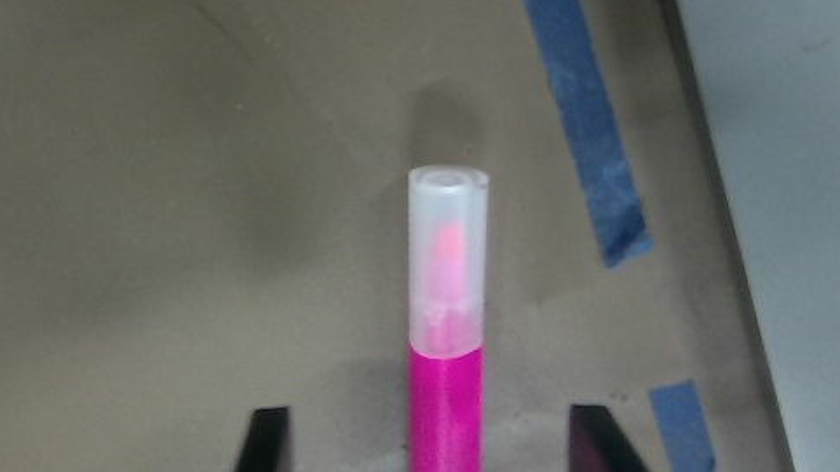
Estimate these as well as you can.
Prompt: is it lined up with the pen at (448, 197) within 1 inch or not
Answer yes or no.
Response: No

